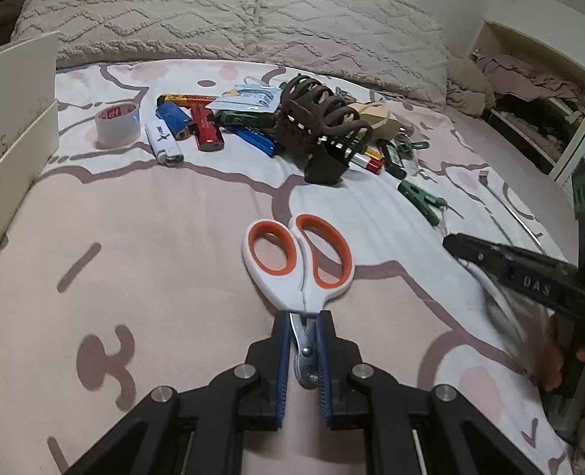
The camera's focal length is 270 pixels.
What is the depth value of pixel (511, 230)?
It's 10.5 in away.
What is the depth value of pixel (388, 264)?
It's 6.2 in away.
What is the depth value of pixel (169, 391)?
It's 2.6 in away.
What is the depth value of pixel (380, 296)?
It's 5.5 in away.
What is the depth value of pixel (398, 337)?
It's 4.8 in away.
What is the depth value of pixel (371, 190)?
It's 8.5 in away.
